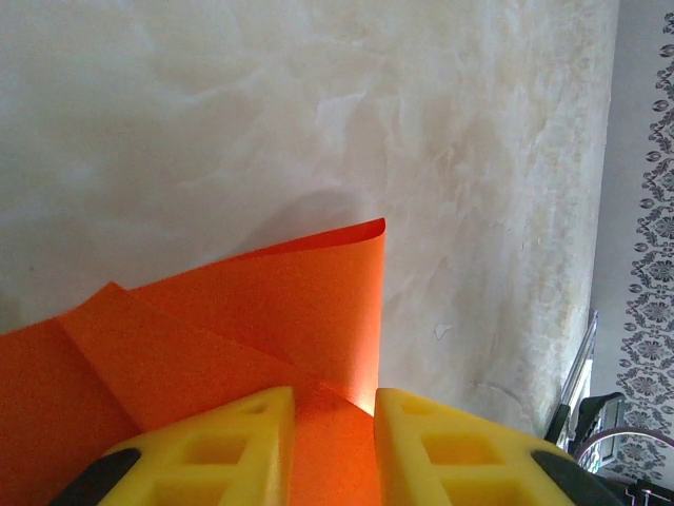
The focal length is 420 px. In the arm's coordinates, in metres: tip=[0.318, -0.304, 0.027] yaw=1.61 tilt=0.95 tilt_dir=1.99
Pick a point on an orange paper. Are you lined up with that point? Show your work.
Orange paper: at (141, 358)
Going straight down, the gripper lands at: (315, 400)
Error right in the picture ≈ -0.037 m
Error up in the picture ≈ 0.020 m
Picture right, in the arm's axes = (cos(yaw), sin(yaw)) = (cos(1.61), sin(1.61)) = (-0.039, 0.999)
Picture up, in the arm's axes = (-sin(yaw), cos(yaw)) = (-0.999, -0.039)
Move = error right × picture right + error up × picture up = -0.037 × (-0.039, 0.999) + 0.020 × (-0.999, -0.039) = (-0.019, -0.038) m
New position = tip + move = (0.318, -0.304) + (-0.019, -0.038) = (0.299, -0.342) m
Length of the move = √((-0.019)² + (-0.038)²) = 0.042 m
Lined up (within 0.02 m)? 0.042 ≥ 0.02, so no
